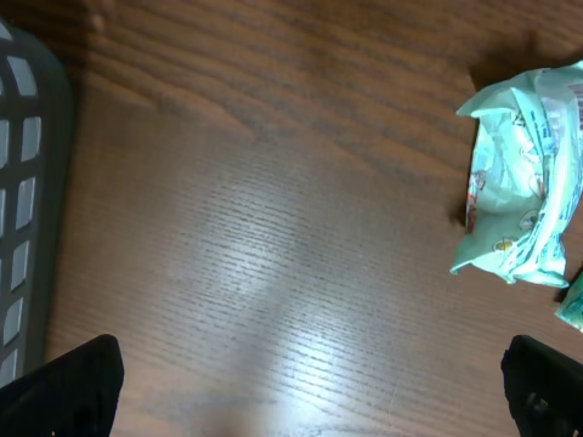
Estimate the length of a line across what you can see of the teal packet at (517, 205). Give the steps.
Physical size ≈ 11.1 cm
Opposite edges: (509, 282), (533, 71)
Size in the image = sqrt((533 - 509)^2 + (282 - 71)^2) = 212 px
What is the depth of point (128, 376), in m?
0.293
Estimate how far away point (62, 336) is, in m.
0.286
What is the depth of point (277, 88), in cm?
22.5
